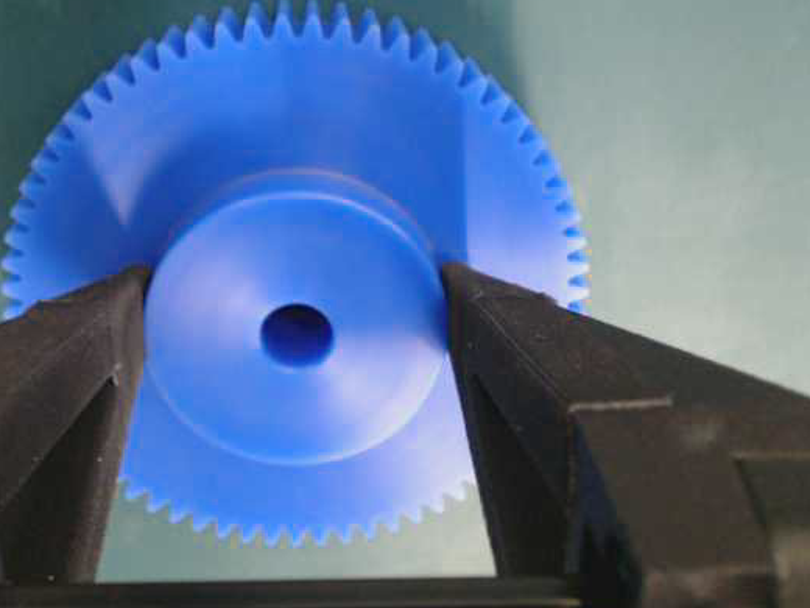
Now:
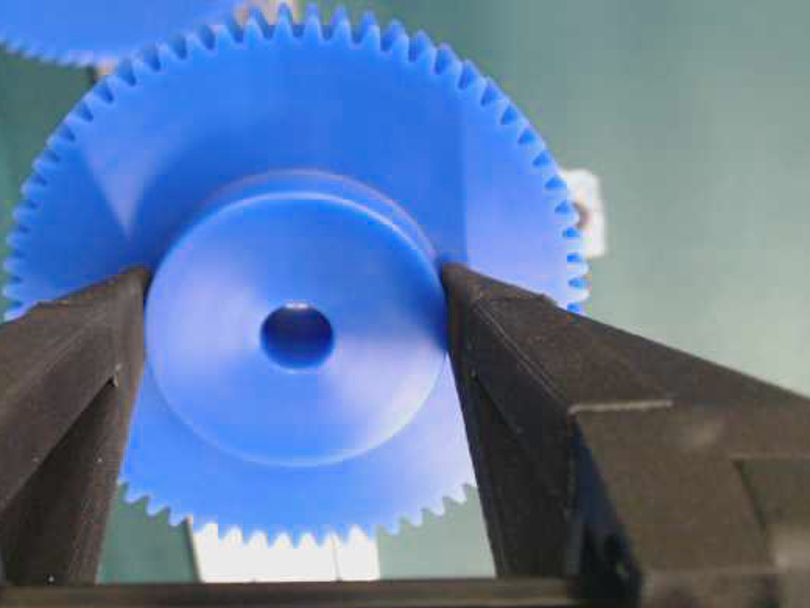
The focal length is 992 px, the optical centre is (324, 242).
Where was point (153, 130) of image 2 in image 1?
moved
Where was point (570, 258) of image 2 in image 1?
moved
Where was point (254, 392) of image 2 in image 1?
moved
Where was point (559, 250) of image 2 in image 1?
moved
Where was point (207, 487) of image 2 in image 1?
moved
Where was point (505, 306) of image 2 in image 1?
on the gripper
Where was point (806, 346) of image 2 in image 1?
hidden
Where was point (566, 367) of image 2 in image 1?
on the gripper
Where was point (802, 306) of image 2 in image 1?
hidden
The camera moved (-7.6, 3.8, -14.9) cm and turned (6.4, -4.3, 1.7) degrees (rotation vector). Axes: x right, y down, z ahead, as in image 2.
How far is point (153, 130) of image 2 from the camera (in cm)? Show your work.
Match in image 1: it moved, so can't triangulate
Depth by eye ≈ 16.1 cm
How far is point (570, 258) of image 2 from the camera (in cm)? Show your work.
Match in image 1: it moved, so can't triangulate
Depth by eye ≈ 16.9 cm
